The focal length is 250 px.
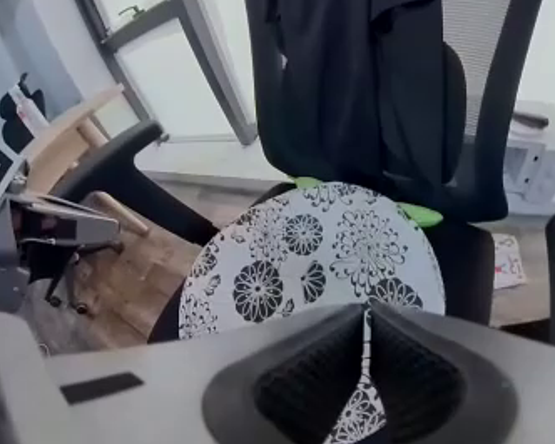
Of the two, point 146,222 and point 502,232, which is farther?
point 146,222

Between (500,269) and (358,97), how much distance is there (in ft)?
2.393

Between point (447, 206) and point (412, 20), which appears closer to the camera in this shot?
point (412, 20)

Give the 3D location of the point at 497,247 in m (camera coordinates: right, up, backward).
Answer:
(0.698, -0.115, -0.621)

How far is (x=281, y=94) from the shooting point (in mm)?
416

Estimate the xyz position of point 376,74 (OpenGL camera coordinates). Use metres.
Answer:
(0.119, 0.192, -0.272)

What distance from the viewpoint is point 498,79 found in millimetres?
183

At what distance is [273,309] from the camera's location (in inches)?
15.21

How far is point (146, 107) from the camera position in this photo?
69.63 inches

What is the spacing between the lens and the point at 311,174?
49.9 cm

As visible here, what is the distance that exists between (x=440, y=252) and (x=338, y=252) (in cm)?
15.7

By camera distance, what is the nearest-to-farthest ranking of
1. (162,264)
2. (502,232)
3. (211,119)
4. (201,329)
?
(201,329), (502,232), (162,264), (211,119)

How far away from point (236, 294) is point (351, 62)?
1.270 feet

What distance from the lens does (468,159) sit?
0.253 m

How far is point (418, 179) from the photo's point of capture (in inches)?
12.37

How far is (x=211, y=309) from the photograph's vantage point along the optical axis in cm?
41.5

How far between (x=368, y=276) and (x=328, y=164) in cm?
21.0

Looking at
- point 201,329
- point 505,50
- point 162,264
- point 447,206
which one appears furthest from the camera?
point 162,264

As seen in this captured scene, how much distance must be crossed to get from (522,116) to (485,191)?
22.32 inches

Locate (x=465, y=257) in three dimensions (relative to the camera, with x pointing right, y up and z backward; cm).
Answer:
(26.6, -6.3, -30.0)

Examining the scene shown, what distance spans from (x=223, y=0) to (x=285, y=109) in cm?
89.9

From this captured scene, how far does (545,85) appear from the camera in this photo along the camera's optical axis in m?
0.453

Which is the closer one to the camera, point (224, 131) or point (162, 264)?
point (162, 264)
